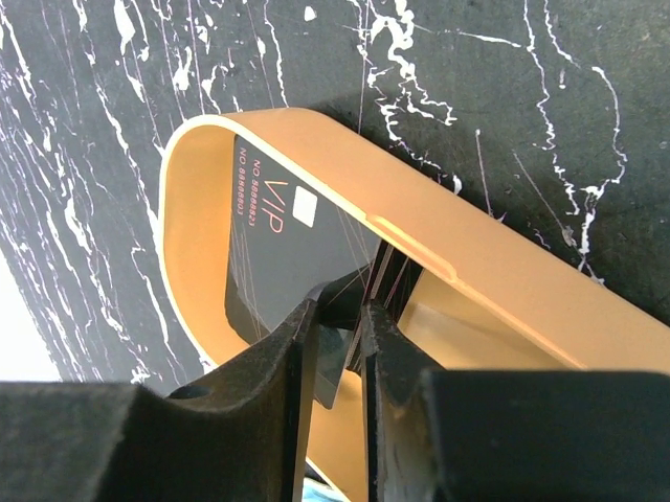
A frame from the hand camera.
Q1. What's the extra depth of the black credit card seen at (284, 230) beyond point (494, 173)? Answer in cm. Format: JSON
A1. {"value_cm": 2.4}

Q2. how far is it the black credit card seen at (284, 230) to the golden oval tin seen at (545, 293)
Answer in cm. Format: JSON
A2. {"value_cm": 8.4}

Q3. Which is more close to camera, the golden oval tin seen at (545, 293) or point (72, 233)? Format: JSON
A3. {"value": "golden oval tin seen at (545, 293)"}

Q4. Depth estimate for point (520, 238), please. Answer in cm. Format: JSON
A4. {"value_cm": 11.6}

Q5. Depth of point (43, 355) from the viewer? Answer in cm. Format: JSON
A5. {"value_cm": 58.4}

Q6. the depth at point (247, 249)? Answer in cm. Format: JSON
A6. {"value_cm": 16.8}

